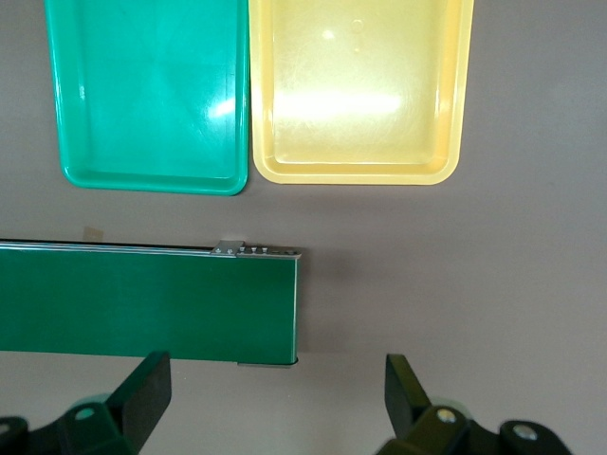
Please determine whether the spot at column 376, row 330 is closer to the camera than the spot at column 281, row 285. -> No
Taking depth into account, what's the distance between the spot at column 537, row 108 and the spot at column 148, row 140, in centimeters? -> 51.9 centimetres
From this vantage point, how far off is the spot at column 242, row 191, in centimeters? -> 51.2 centimetres
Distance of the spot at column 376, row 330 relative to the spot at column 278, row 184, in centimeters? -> 26.2 centimetres
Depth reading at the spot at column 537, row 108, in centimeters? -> 47.4 centimetres
